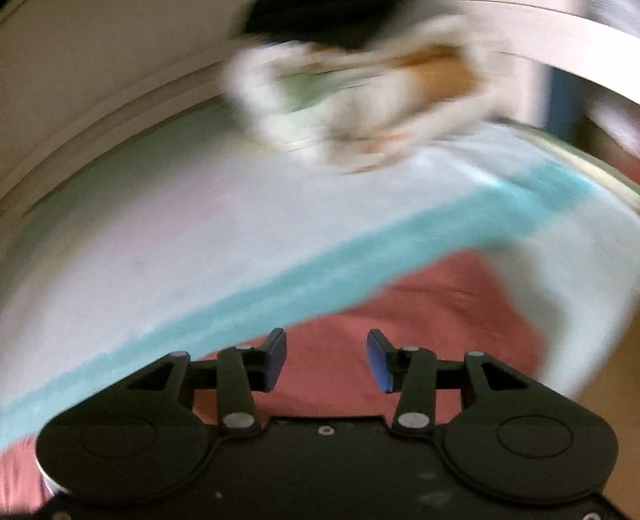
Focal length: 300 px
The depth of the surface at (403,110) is 431 millimetres.
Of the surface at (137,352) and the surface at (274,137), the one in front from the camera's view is the surface at (137,352).
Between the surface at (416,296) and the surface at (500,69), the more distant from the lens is the surface at (500,69).
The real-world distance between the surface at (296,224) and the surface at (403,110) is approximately 262 millimetres.
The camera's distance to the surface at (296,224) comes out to 416 millimetres.
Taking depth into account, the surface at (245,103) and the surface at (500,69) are 579 millimetres apart.
